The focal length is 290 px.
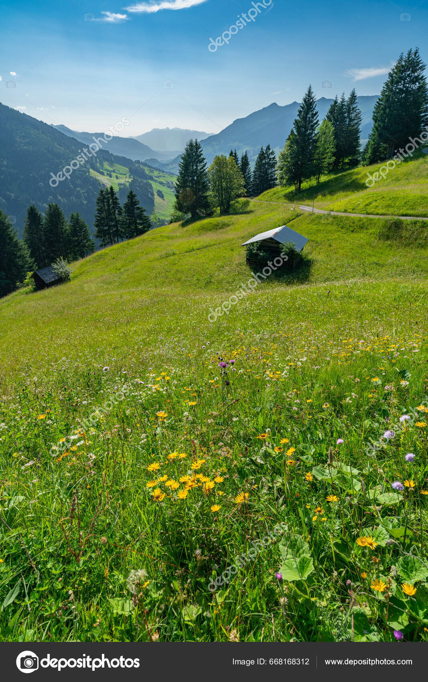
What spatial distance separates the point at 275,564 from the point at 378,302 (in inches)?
523

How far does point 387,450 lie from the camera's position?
2816mm

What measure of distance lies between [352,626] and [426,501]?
135 centimetres

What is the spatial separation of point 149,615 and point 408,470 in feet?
7.57

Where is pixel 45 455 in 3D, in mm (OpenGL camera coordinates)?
(-2234, -1519, -3857)

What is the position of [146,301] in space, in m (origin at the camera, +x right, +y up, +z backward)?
(-5.15, 2.99, -22.23)

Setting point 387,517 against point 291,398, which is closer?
point 387,517

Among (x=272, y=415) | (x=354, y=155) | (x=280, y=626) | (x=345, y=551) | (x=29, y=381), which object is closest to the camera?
(x=280, y=626)

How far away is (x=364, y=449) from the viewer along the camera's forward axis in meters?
2.93

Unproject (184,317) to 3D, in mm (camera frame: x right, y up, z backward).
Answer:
(-1521, 1198, -15109)

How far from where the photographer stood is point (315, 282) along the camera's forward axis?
25359 millimetres

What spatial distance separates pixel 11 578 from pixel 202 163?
3137 inches

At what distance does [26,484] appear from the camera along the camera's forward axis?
122 inches

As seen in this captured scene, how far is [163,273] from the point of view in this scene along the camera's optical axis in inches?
1406

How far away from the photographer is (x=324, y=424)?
3533mm

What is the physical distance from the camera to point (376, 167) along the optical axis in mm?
55844

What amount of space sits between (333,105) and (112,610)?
102 m

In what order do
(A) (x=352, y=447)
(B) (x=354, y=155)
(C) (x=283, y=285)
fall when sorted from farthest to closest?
(B) (x=354, y=155)
(C) (x=283, y=285)
(A) (x=352, y=447)

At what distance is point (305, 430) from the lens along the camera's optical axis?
11.1 feet

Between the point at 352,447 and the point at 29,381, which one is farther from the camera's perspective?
the point at 29,381

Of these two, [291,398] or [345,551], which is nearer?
[345,551]

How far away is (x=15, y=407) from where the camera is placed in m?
5.96

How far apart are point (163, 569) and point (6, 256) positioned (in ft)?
273
